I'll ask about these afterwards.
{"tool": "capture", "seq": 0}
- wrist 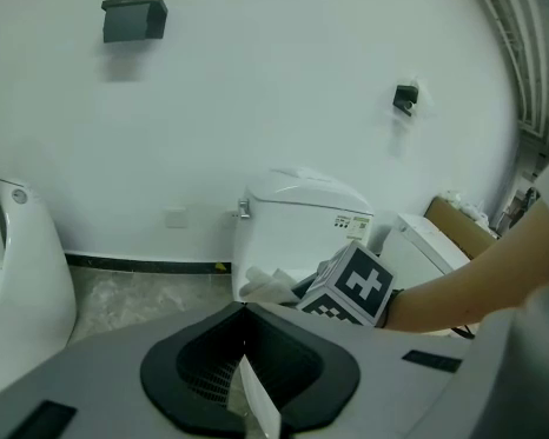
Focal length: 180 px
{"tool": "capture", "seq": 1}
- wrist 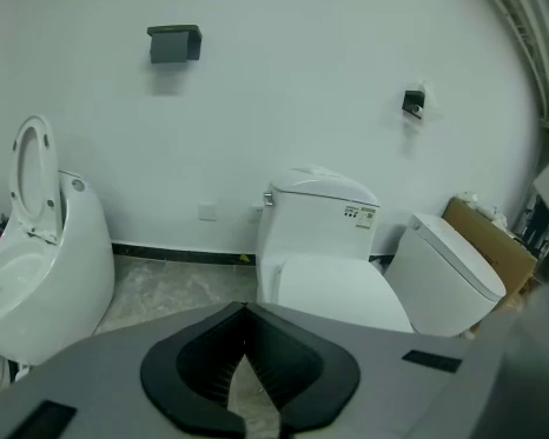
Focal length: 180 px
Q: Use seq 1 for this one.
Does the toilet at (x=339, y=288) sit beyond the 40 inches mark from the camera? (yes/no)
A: No.
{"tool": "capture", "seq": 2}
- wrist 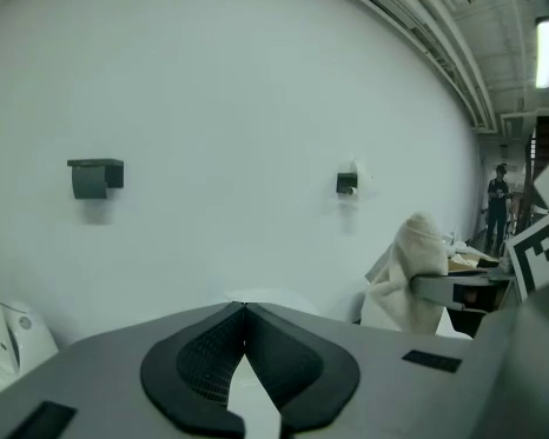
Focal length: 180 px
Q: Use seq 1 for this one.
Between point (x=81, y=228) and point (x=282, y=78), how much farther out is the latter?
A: Just about 9.1 inches.
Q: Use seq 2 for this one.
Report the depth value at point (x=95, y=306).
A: Roughly 21.5 inches.
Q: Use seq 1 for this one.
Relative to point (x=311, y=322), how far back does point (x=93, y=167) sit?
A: By about 20.1 inches.
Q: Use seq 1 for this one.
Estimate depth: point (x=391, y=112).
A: Depth: 30.6 inches.
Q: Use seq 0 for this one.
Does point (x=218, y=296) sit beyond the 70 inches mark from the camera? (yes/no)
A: No.
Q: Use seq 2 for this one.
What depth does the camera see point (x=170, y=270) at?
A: Roughly 27.0 inches.
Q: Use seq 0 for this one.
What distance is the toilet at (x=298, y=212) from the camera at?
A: About 18.4 inches.
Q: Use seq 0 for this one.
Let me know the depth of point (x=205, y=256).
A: That's 34.0 inches.
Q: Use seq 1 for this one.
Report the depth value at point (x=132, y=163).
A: Depth: 25.5 inches.
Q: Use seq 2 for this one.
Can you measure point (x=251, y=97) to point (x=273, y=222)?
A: Looks like 23.3 inches.
